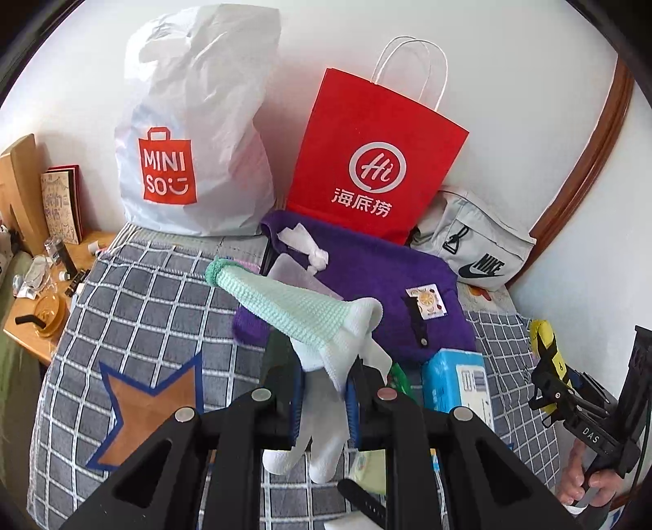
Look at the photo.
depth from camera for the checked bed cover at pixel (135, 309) 24.5 cm
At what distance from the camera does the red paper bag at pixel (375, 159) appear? 31.9 cm
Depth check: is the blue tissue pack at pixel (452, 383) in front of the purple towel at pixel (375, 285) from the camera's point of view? yes
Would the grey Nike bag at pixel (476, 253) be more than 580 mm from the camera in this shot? no
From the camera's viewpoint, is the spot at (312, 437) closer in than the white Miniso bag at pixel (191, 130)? yes
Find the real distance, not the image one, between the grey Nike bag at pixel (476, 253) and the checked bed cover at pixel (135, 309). 57.9 cm
